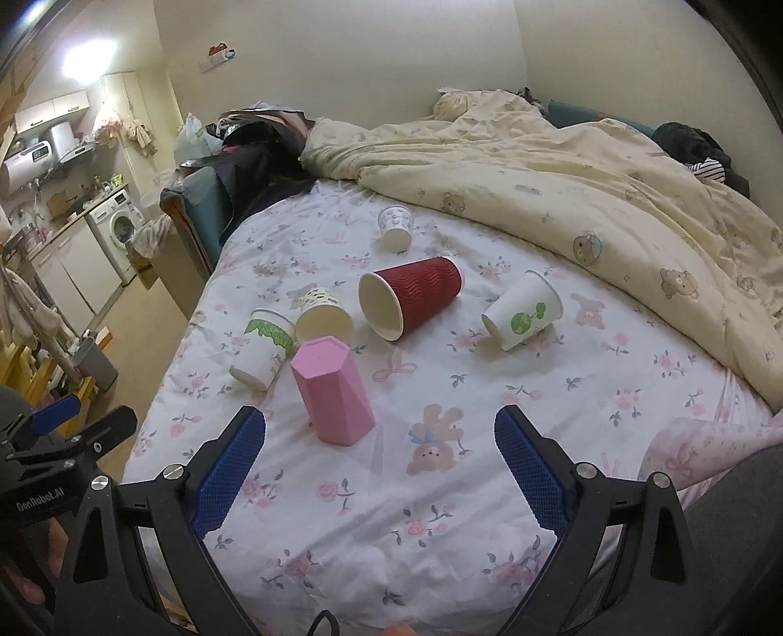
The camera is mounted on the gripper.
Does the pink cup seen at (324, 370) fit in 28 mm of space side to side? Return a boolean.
False
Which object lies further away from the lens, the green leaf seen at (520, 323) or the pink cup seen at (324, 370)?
green leaf
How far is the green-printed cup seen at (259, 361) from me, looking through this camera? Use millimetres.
321
